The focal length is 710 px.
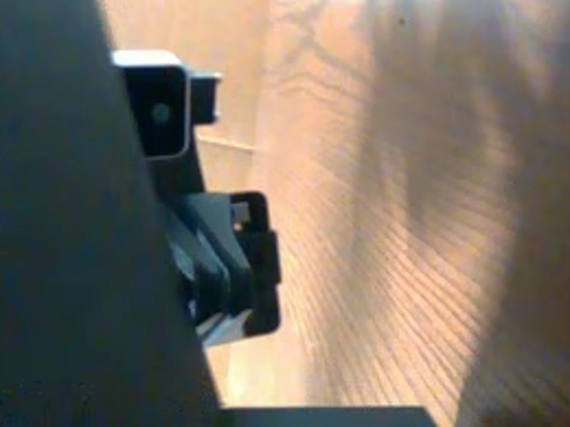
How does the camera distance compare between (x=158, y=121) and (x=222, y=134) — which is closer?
(x=158, y=121)

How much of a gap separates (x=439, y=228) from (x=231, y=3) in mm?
731

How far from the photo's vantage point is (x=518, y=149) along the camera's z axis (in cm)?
24.8

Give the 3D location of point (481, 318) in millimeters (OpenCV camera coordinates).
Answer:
(74, 40, 265)

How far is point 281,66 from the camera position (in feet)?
2.640

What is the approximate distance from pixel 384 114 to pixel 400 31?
46 mm

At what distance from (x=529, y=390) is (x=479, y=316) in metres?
0.045

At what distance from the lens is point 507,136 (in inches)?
10.11

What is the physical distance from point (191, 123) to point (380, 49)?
156 mm

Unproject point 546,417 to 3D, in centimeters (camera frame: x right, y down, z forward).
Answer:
(8.1, 6.3, 21.4)

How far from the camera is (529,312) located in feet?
0.758

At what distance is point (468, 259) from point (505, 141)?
5.0 cm

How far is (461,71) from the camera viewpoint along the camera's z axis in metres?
0.303

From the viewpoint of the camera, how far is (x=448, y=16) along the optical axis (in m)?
0.324

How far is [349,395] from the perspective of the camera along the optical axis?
0.425 meters

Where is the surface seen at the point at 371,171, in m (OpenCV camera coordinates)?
(0.052, -0.024, 0.425)

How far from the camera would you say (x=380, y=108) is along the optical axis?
41.6 cm

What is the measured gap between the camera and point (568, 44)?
0.730 feet

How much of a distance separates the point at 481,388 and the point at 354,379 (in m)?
0.170
